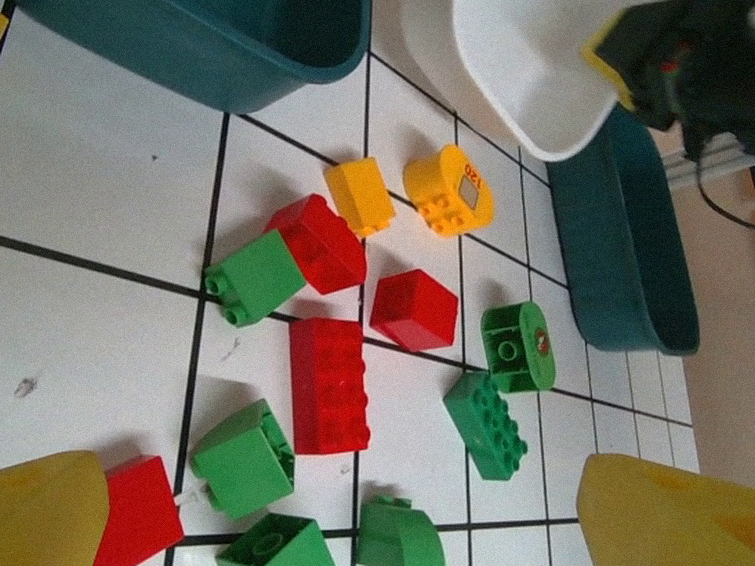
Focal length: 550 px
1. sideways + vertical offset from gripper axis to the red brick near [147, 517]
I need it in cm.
6.8 centimetres to the left / 8.8 centimetres down
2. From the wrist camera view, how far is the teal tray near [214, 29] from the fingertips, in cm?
16.6 centimetres
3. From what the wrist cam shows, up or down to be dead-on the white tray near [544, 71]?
up
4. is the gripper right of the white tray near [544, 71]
no
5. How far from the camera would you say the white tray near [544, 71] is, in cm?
39.9 centimetres
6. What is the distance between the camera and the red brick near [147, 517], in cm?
19.1 centimetres
